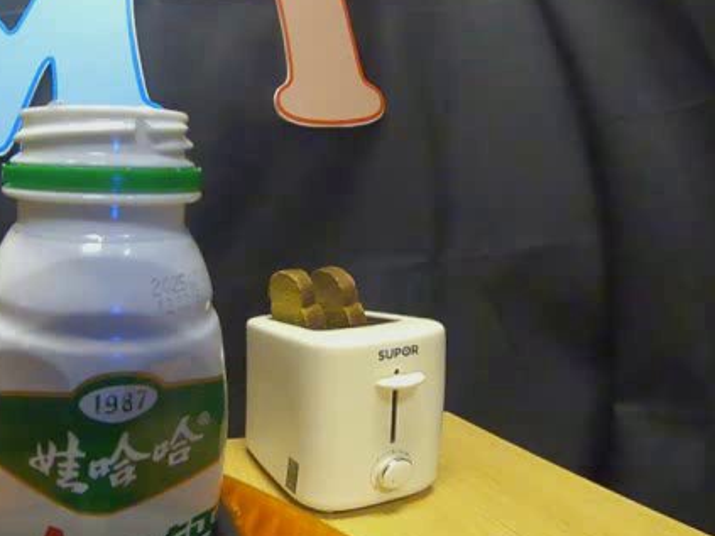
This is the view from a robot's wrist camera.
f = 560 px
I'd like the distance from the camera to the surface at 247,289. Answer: Depth: 60.3 centimeters.
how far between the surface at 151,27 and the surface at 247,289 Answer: 37.2 centimeters or so.
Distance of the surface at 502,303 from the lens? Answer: Maybe 71.3 centimeters.
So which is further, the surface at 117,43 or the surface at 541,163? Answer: The surface at 541,163 sits farther back.
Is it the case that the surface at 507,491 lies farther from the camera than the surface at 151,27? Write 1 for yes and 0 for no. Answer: 0
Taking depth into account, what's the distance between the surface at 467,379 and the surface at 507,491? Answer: approx 27.5 centimeters
